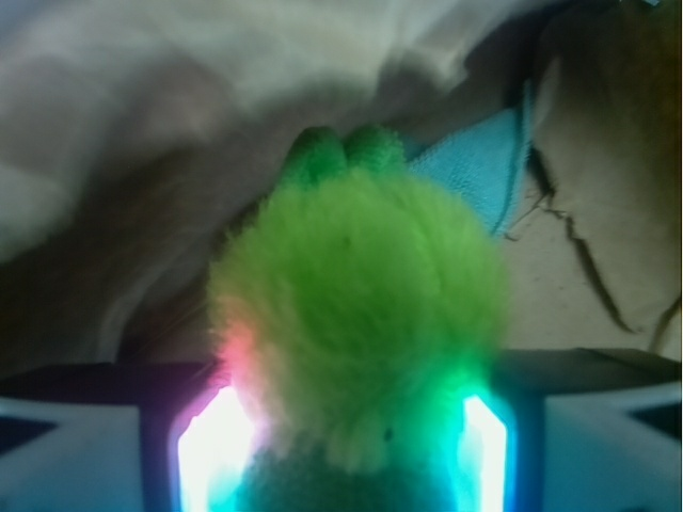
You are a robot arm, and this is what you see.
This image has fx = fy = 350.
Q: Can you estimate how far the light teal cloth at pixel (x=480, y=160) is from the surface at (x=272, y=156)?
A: Roughly 87 mm
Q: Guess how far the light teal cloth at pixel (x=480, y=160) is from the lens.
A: Roughly 137 mm
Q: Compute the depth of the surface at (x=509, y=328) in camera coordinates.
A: Roughly 151 mm
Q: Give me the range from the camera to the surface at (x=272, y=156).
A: Roughly 155 mm
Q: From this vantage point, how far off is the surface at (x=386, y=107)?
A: Roughly 154 mm
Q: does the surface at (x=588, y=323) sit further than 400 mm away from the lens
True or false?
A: False
